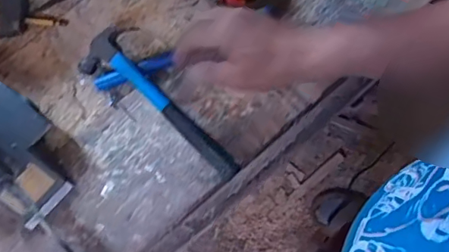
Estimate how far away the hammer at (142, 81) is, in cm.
69.7
